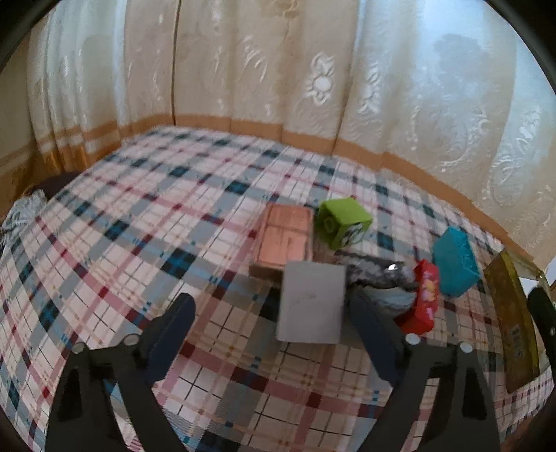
Need to know if the point at (295, 223) is further from the camera than the point at (211, 203). Reply YES or NO. NO
distance from camera to the point at (413, 163)? Measure in centimeters. 28 centimeters from the camera.
How far back from the lens is the point at (191, 389)? Measure in centimeters. Looks like 9 centimeters.
Between the point at (178, 312) and the point at (218, 131), which is at greater depth? The point at (218, 131) is farther.
What distance is the point at (101, 266) from the camera at? Measure in centimeters. I'd say 13 centimeters.
Now find how far the point at (413, 163) is from the point at (101, 266). Measure in centimeters. 43 centimeters or so.
